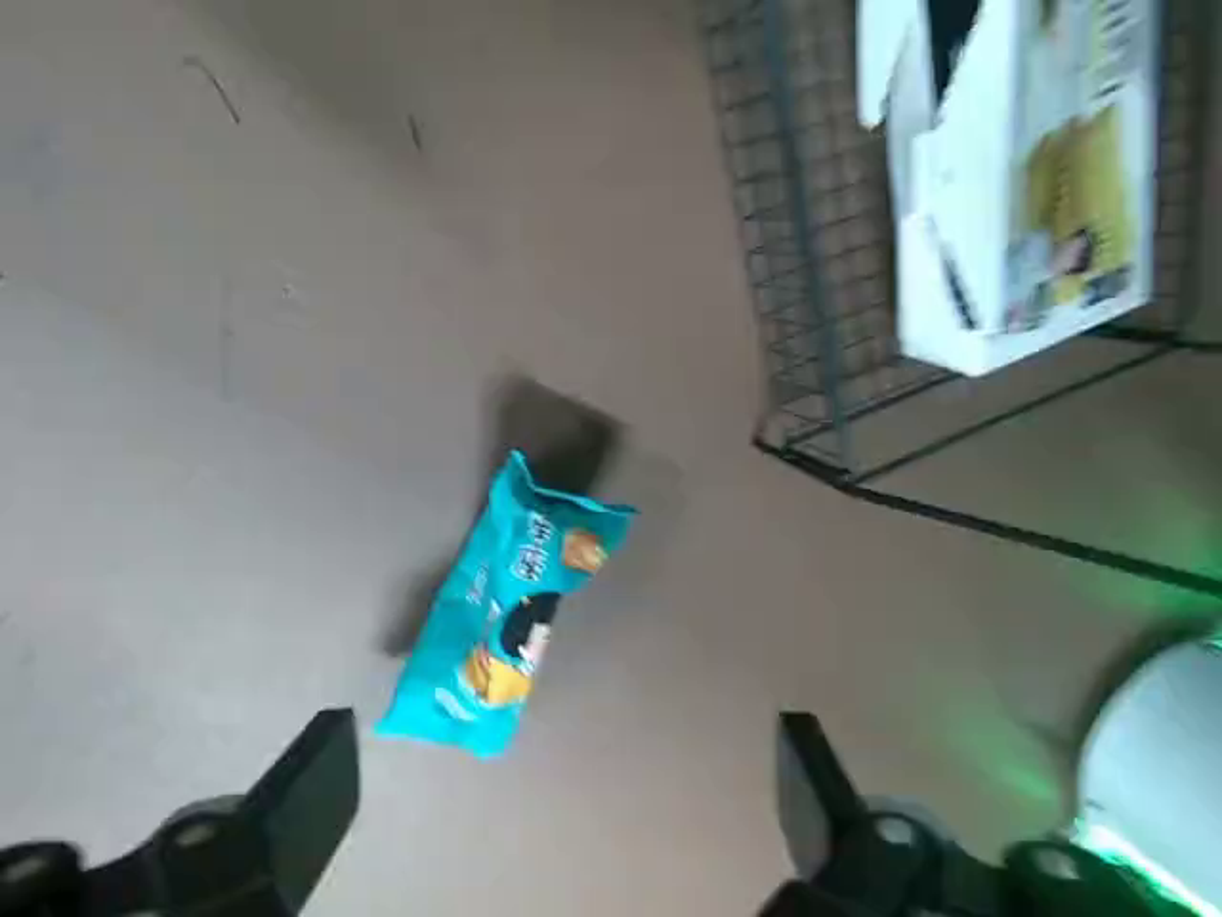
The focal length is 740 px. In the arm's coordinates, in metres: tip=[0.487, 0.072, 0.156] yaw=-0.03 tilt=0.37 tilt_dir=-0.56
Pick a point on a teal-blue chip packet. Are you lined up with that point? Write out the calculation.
Teal-blue chip packet: pixel (537, 545)
Going straight down, the gripper lands at: (478, 510)
Offset right in the picture ~ 0.015 m
Offset up in the picture ~ -0.005 m
Picture right, in the arm's axes = (cos(yaw), sin(yaw)) = (cos(-0.03), sin(-0.03)) = (1.000, -0.030)
Picture up, in the arm's axes = (-sin(yaw), cos(yaw)) = (0.030, 1.000)
Move = offset right * picture right + offset up * picture up = 0.015 * (1.000, -0.030) + (-0.005) * (0.030, 1.000) = (0.015, -0.005) m
Target = tip + move = (0.487, 0.072) + (0.015, -0.005) = (0.502, 0.067) m
Distance to move = sqrt(0.015**2 + (-0.005)**2) = 0.016 m
Lined up (within 0.02 m)? 0.016 < 0.02, so yes
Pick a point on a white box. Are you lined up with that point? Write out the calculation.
White box: pixel (1016, 106)
Going straight down, the gripper lands at: (478, 510)
Offset right in the picture ~ 0.174 m
Offset up in the picture ~ 0.137 m
Picture right, in the arm's axes = (cos(yaw), sin(yaw)) = (cos(-0.03), sin(-0.03)) = (1.000, -0.030)
Picture up, in the arm's axes = (-sin(yaw), cos(yaw)) = (0.030, 1.000)
Move = offset right * picture right + offset up * picture up = 0.174 * (1.000, -0.030) + 0.137 * (0.030, 1.000) = (0.178, 0.132) m
Target = tip + move = (0.487, 0.072) + (0.178, 0.132) = (0.665, 0.204) m
Distance to move = sqrt(0.178**2 + 0.132**2) = 0.222 m
Lined up (within 0.02 m)? 0.222 >= 0.02, so no
